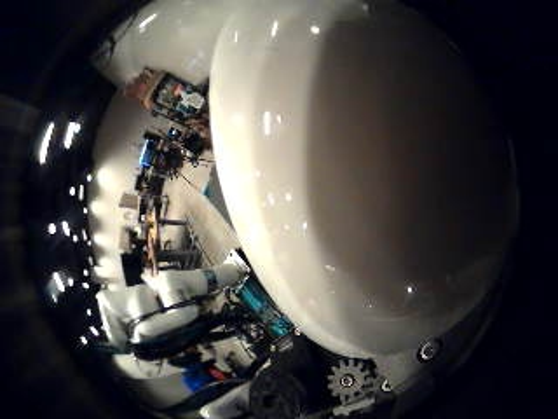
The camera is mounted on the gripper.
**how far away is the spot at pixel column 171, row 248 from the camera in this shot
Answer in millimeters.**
2557

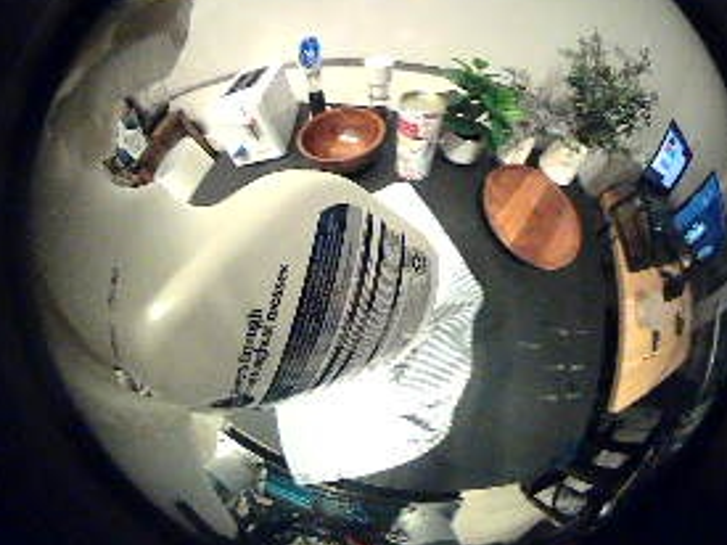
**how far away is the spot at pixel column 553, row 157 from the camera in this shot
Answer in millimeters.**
280

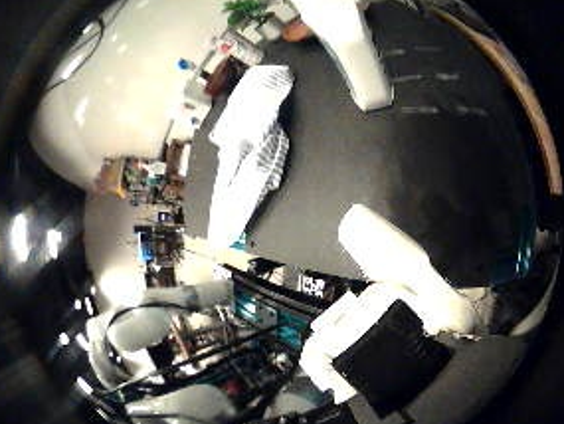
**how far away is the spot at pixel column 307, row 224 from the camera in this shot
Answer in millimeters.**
227

